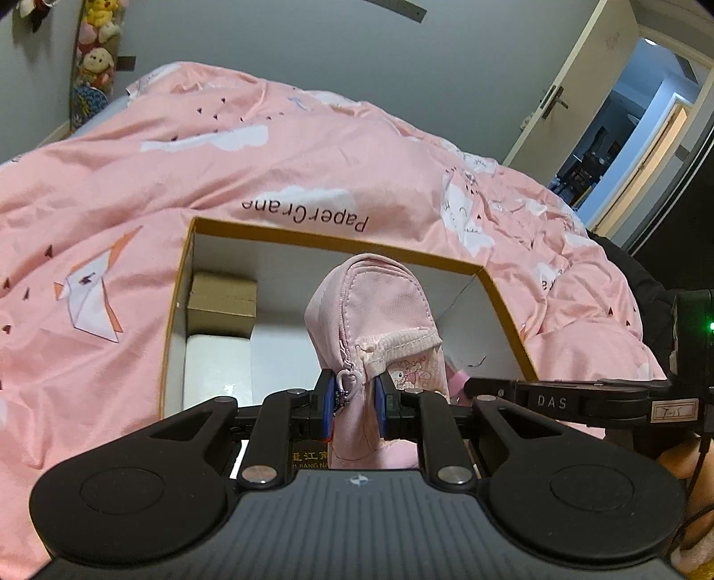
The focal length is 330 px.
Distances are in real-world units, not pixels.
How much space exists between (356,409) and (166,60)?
6.484 feet

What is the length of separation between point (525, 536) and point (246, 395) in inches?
9.54

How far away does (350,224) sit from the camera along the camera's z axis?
1.476ft

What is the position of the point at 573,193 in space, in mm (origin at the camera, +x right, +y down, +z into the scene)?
(2778, -1382, 3526)

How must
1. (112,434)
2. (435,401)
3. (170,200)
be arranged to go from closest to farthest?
(435,401) → (112,434) → (170,200)

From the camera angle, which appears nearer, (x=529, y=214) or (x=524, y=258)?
(x=524, y=258)

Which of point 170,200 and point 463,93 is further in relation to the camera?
point 463,93

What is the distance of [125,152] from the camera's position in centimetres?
34.3

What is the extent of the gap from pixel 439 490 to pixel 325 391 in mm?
68

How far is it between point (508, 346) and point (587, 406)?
0.565ft

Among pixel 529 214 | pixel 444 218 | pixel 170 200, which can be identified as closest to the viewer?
pixel 170 200

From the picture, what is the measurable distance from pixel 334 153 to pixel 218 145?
17.4 cm

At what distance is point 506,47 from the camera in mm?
1384

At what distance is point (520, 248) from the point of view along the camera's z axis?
2.239ft

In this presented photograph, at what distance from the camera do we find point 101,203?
0.916 ft

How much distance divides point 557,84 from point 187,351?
7.242 ft

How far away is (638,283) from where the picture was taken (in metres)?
0.903

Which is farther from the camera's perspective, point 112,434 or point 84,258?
point 84,258

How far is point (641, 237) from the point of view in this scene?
60.94 inches

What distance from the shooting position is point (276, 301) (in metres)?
0.326

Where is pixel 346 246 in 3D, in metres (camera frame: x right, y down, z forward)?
(-0.011, -0.047, 0.291)

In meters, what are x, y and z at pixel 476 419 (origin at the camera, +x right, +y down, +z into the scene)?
(0.035, 0.036, 0.092)

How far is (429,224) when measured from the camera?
0.503 m
